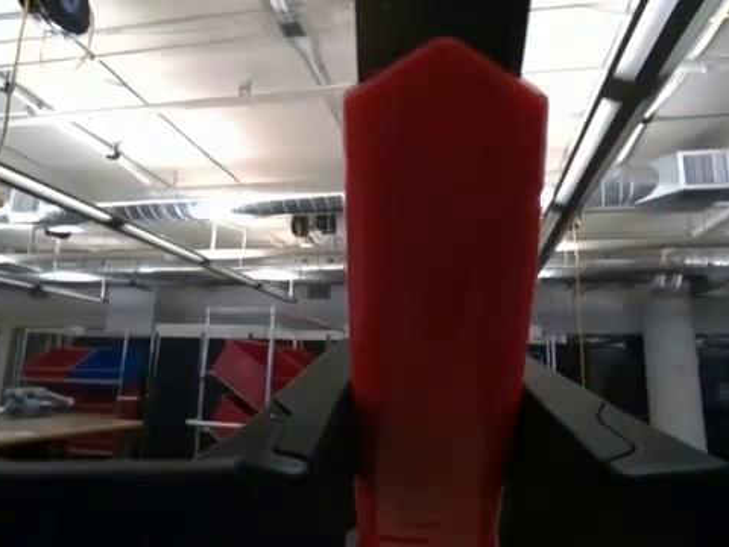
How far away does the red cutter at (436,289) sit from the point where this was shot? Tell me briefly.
Along the camera's viewing axis, the red cutter at (436,289) is 7.0 centimetres out.
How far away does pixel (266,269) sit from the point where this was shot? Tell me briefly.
Along the camera's viewing axis, pixel (266,269) is 478.5 centimetres out.
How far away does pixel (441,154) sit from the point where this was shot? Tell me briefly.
Along the camera's viewing axis, pixel (441,154) is 6.6 centimetres out.
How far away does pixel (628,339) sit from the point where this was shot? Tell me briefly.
Along the camera's viewing axis, pixel (628,339) is 488.2 centimetres out.
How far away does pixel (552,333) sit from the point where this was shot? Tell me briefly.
Along the camera's viewing axis, pixel (552,333) is 494.1 centimetres out.
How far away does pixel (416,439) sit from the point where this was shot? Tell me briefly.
Along the camera's viewing axis, pixel (416,439) is 7.7 centimetres out.
